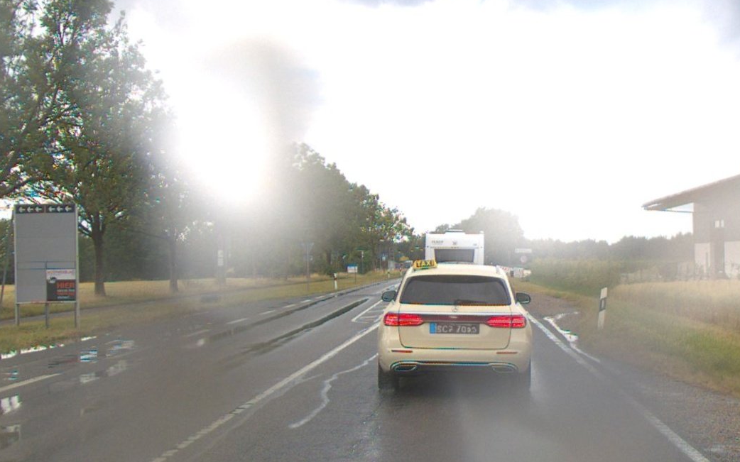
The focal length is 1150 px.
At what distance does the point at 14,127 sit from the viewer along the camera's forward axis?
39894 mm

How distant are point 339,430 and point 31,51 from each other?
34696 mm

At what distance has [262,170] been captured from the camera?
242 ft

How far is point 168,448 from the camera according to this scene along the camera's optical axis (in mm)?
9506

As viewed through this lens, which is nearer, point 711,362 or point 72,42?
point 711,362

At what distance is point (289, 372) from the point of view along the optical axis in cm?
1595

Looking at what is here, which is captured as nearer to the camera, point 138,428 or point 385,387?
point 138,428

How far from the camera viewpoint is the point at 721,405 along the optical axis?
1234cm

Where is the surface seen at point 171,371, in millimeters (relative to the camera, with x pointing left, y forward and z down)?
(2882, 17039, 1964)

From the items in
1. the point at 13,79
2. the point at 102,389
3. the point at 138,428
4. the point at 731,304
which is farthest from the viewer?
the point at 13,79

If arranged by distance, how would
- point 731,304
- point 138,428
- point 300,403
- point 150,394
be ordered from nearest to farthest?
point 138,428, point 300,403, point 150,394, point 731,304

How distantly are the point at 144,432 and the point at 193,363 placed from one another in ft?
25.2

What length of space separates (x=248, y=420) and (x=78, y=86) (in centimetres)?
3666

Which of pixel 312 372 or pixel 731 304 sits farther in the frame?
pixel 731 304

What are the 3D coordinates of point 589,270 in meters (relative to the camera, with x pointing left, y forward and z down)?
(-13.35, 68.94, 2.25)

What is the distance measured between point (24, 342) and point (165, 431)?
59.3ft

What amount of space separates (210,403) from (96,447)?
2873 millimetres

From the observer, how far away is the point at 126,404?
13.1m

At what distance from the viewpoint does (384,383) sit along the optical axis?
505 inches

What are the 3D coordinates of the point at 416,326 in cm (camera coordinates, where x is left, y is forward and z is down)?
(-52, 1264, 101)

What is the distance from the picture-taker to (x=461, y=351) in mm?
12562

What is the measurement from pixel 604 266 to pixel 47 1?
104 feet

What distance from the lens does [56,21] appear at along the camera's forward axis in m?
42.4
